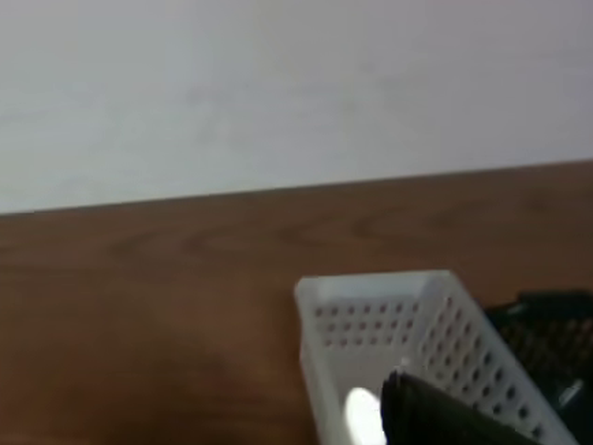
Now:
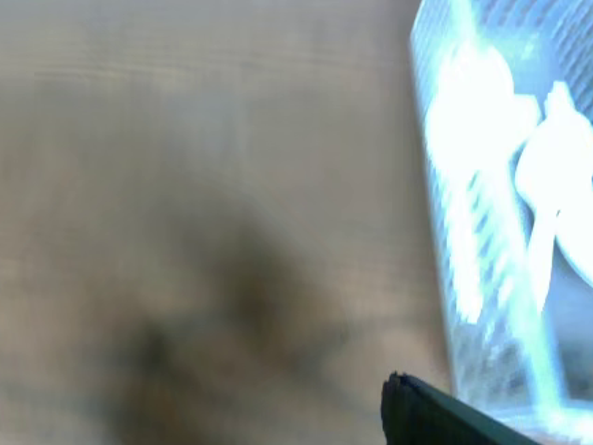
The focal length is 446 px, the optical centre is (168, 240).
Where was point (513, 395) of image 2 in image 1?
out of view
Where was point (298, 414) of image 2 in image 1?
out of view
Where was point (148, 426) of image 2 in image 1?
out of view
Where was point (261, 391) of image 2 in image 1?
out of view
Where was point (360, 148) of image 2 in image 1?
out of view
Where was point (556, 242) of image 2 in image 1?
out of view
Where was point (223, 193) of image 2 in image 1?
out of view
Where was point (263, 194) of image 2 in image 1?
out of view
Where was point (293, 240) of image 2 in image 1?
out of view
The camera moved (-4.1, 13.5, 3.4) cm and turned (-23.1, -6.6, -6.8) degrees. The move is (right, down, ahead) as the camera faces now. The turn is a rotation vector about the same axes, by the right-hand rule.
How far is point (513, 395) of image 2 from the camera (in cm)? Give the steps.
Match in image 1: out of view, so can't triangulate
Depth ≈ 18.6 cm
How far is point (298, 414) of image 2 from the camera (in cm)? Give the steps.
Match in image 1: out of view, so can't triangulate
Depth ≈ 24.1 cm
